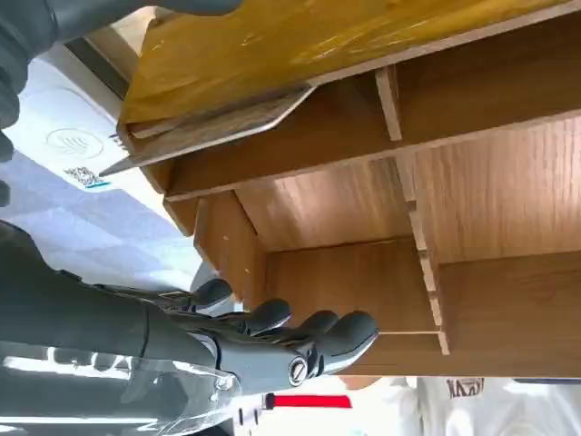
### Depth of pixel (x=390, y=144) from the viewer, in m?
Depth: 0.137 meters.

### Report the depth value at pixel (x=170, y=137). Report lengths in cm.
It's 13.8 centimeters away.

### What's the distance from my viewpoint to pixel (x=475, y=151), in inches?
Around 7.2 inches.

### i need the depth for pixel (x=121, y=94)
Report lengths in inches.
8.1 inches from the camera.

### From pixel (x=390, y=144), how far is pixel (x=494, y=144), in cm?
Best guess: 7.1 centimeters.

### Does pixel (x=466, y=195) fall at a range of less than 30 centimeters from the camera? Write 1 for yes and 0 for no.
1

